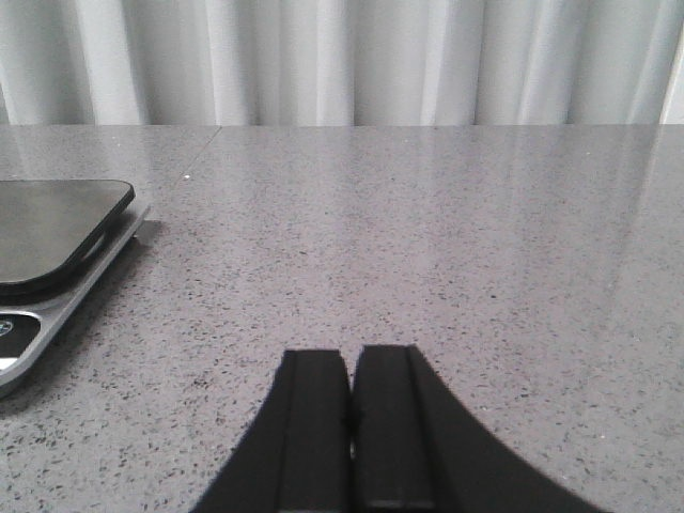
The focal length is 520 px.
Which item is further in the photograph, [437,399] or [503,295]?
[503,295]

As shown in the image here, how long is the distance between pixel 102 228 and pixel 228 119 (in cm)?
40.2

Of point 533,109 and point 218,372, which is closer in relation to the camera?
point 218,372

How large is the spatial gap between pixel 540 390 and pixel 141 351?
191 mm

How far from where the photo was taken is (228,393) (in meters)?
0.24

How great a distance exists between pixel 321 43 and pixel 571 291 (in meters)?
0.46

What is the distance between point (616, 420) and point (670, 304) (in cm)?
11.5

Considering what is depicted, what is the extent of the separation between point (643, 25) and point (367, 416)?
2.371 feet

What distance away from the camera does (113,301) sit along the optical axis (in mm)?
304

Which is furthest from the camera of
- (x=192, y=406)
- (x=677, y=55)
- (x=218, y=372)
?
(x=677, y=55)

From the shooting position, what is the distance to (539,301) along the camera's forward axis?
0.993 ft

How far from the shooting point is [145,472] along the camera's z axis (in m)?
0.20

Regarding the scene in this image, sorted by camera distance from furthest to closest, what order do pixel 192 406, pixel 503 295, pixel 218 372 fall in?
pixel 503 295, pixel 218 372, pixel 192 406

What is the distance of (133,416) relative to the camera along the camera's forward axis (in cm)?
22.5

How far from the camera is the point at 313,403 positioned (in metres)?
0.09

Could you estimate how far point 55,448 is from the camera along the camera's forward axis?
0.21 m

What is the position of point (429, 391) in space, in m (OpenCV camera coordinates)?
(0.015, 0.025, 0.089)

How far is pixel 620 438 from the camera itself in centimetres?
21.3

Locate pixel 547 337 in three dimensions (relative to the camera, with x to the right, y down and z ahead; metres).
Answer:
(0.108, 0.048, 0.273)

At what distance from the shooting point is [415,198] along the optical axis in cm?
44.9

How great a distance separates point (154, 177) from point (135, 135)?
0.17m

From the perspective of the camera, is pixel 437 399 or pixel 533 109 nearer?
pixel 437 399

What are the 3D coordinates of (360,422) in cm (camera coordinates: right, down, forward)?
(0.4, 2.9, 8.6)
